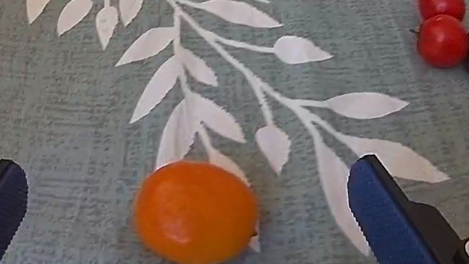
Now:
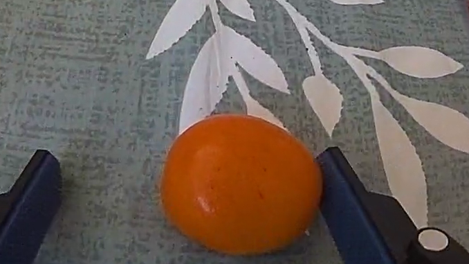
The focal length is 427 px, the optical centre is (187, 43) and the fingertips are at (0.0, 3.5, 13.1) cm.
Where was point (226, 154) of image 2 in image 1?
[177, 189]
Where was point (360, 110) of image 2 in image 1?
[305, 151]
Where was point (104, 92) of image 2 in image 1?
[97, 150]
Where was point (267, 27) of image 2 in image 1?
[227, 90]
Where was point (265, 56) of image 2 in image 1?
[225, 114]
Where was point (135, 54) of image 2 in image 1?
[121, 120]
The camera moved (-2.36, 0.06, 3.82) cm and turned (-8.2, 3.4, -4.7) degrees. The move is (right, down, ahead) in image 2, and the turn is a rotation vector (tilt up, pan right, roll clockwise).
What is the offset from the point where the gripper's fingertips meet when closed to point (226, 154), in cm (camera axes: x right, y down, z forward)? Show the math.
Match in image 1: (177, 189)
Lens distortion: small
Without the rotation = (177, 189) rotated by (8.2, -3.4, 4.7) degrees = (143, 122)
Parallax in x = 143 − 226 = -83 px
Pixels from centre = 143 − 187 = -44 px
Depth = (focal length × move right − pixels from centre × move ahead) / parallax = (427 × (-2.36) − (-44) × 3.82) / (-83) = (-1007.72 − (-168.08)) / (-83) = -839.64 / (-83) = 10.1 cm
Right of the camera = (x − centre x) × depth / focal length = (226 − 187) × 10.1 / 427 = 0.9 cm
Down from the camera = (y − centre y) × depth / focal length = (154 − 43) × 10.1 / 427 = 2.6 cm
From the fingertips = (right, down, depth) − fingertips = (0.9, 2.6, 10.1) − (0.0, 3.5, 13.1) = (0.9, -0.9, -3.0) cm
Would the fingertips close on that exact spot? maybe
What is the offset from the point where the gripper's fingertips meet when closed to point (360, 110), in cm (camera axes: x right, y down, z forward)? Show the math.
Match in image 1: (305, 151)
Lens distortion: noticeable, but triangulation still works here
Without the rotation = (305, 151) rotated by (8.2, -3.4, 4.7) degrees = (269, 95)
Parallax in x = 269 − 360 = -91 px
Pixels from centre = 269 − 187 = 82 px
Depth = (focal length × move right − pixels from centre × move ahead) / parallax = (427 × (-2.36) − 82 × 3.82) / (-91) = (-1007.72 − 313.24) / (-91) = -1320.96 / (-91) = 14.5 cm
Right of the camera ≈ 6.3 cm
Down from the camera ≈ 2.4 cm
From the fingertips = (right, down, depth) − fingertips = (6.3, 2.4, 14.5) − (0.0, 3.5, 13.1) = (6.3, -1.1, 1.4) cm
Would the fingertips close on that exact spot? no
